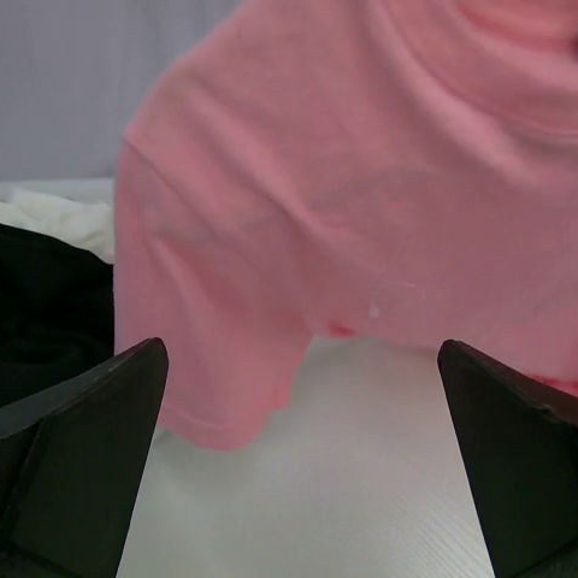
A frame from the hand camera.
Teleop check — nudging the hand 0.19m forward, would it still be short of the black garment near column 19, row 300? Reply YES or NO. NO.
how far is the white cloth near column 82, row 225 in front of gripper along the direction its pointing 0.233m.
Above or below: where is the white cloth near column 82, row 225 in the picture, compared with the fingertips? Above.
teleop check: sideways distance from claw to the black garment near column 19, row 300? Left by 0.216m.
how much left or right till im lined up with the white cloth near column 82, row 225 Left by 0.205m.
